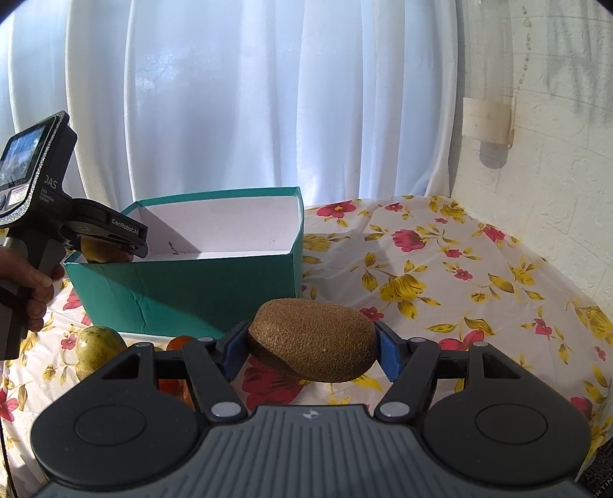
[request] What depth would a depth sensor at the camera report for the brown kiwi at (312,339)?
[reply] The depth is 11.2 cm.
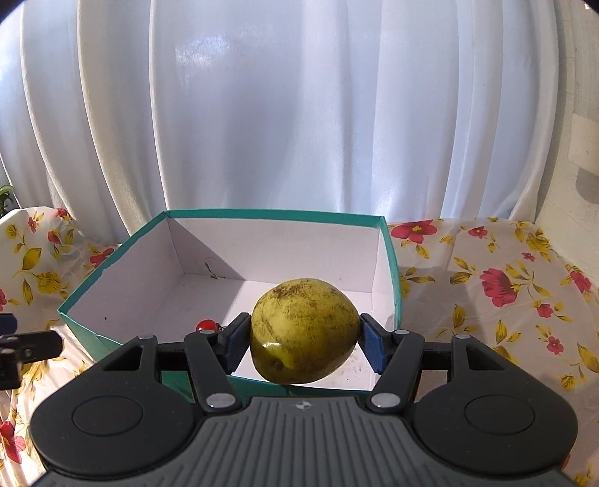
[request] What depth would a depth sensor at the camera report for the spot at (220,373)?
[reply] The depth is 6.8 cm.
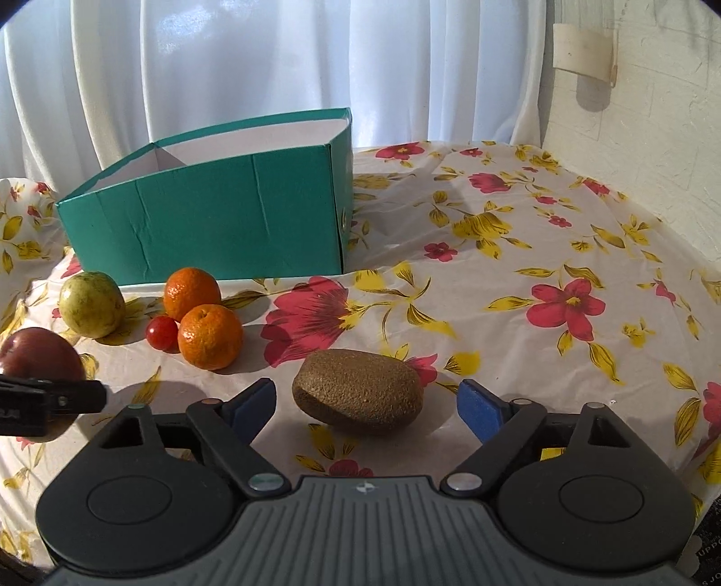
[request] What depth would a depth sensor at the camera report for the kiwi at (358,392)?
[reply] The depth is 15.1 cm.
